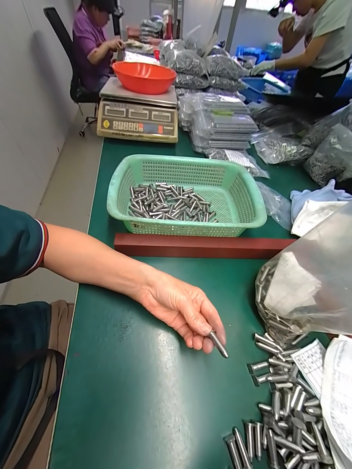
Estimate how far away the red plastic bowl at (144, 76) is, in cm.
63.0
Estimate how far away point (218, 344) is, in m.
0.192
